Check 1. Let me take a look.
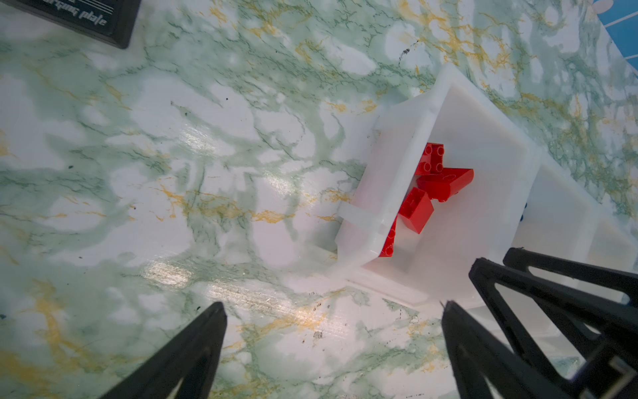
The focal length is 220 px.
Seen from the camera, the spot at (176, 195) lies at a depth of 7.1 in.
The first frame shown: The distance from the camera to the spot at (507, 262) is 7.1 in.
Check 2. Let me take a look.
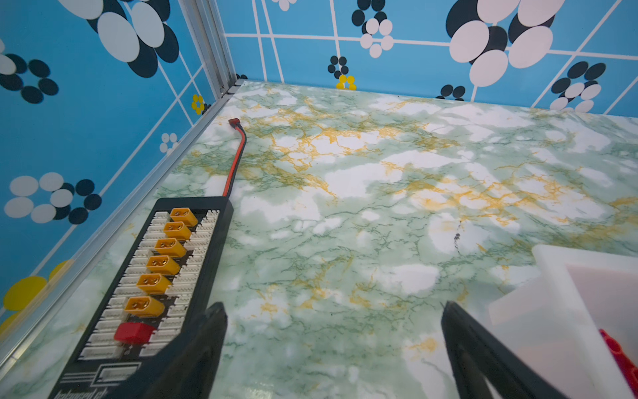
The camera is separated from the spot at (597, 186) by 10.3 in.
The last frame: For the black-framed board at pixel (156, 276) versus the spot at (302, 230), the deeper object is the spot at (302, 230).
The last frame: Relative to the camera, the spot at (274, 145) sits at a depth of 11.7 in.
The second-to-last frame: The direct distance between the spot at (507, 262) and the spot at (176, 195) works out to 10.7 in.
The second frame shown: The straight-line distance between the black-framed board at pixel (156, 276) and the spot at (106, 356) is 1.8 in.
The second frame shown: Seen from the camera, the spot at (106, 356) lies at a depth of 5.5 in.
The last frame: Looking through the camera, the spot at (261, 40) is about 15.3 in away.
